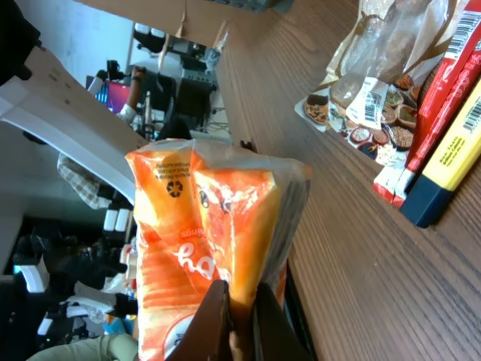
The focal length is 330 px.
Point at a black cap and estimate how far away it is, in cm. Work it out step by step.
Position in the image: (425, 204)
Edge pixels: (414, 222), (436, 184)
Apparent size = √((436 − 414)² + (222 − 184)²) = 44 px
Physical size ≈ 3.1 cm
Depth = focal length × physical size ÷ apparent size = 330 × 3.1 ÷ 44 = 23.2 cm
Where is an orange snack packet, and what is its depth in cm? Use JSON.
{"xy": [193, 245], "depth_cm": 10.7}
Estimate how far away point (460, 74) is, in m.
0.223
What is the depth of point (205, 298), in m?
0.080
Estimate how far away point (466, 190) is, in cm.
21.7
